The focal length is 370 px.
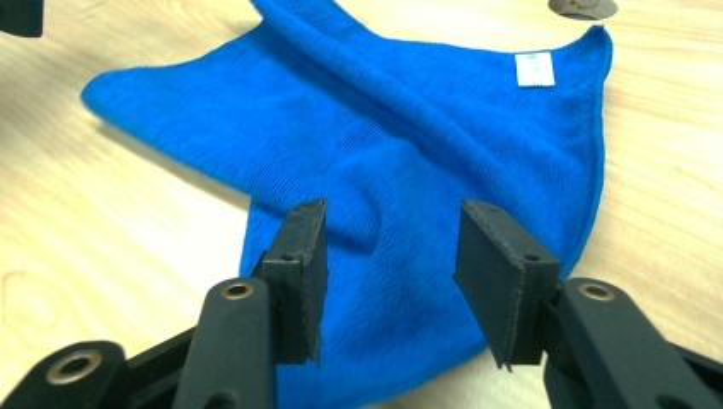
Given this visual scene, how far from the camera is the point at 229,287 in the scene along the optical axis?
70 millimetres

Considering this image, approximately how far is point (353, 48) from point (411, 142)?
10.8 cm

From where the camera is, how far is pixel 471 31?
0.278 meters

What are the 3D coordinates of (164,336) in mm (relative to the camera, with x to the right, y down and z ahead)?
(-79, 53, 149)

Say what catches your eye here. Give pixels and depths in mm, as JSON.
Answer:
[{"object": "cloth", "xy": [384, 145], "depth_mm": 197}]

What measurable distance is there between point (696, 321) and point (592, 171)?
70 mm

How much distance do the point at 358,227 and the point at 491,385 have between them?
7.9 centimetres

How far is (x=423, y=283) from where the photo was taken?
0.143m

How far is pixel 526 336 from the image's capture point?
73mm

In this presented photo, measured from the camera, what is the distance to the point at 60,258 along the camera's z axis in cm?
17.8

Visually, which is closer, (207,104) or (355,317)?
(355,317)

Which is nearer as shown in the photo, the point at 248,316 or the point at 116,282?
the point at 248,316

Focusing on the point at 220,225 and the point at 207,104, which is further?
the point at 207,104

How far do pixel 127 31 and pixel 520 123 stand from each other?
1.116ft

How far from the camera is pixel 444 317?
0.460 ft

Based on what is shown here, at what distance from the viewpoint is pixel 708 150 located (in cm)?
18.7

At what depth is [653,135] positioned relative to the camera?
0.646 ft

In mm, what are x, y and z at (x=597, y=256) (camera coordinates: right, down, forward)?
(101, 22, 156)
